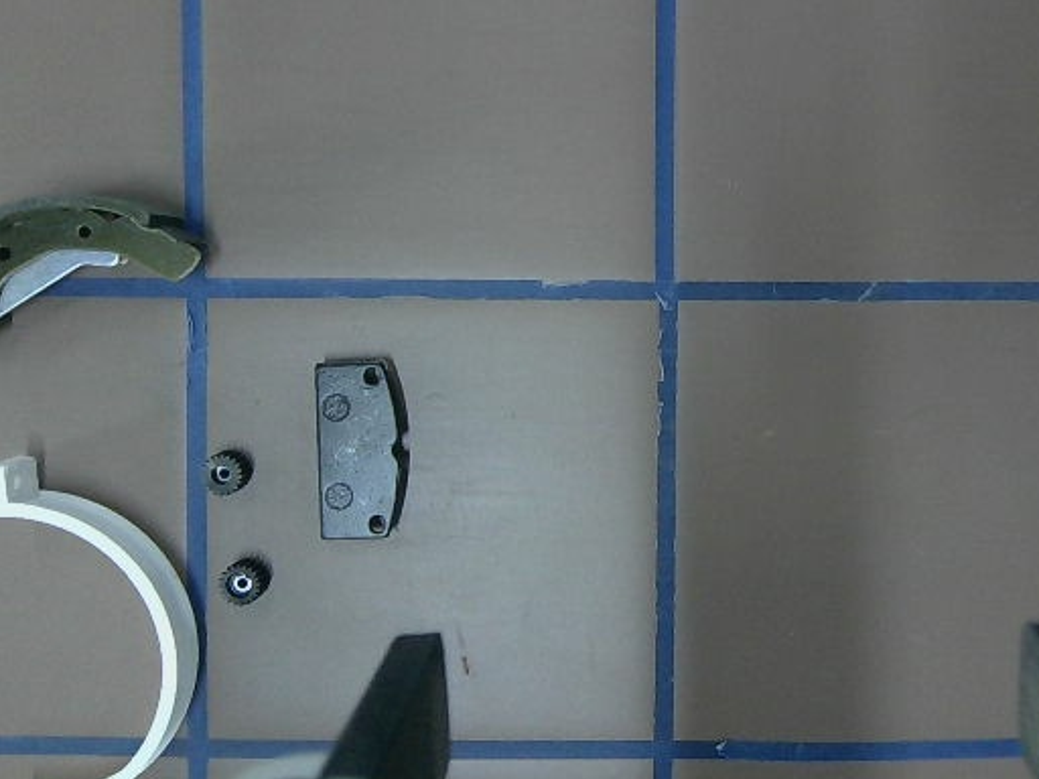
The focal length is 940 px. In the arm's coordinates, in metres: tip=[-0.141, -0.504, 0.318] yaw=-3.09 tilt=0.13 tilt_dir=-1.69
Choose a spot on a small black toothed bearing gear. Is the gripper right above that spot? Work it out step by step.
Small black toothed bearing gear: pixel (248, 577)
Where the gripper would land: (669, 435)
Error right in the picture ≈ -0.215 m
Error up in the picture ≈ -0.067 m
Picture right, in the arm's axes = (cos(yaw), sin(yaw)) = (cos(-3.09), sin(-3.09)) = (-0.999, -0.052)
Picture up, in the arm's axes = (-sin(yaw), cos(yaw)) = (0.052, -0.999)
Move = error right × picture right + error up × picture up = -0.215 × (-0.999, -0.052) + (-0.067) × (0.052, -0.999) = (0.211, 0.078) m
New position = tip + move = (-0.141, -0.504) + (0.211, 0.078) = (0.070, -0.426) m
Length of the move = √(0.211² + 0.078²) = 0.225 m
Lined up (within 0.02 m)? 0.225 ≥ 0.02, so no
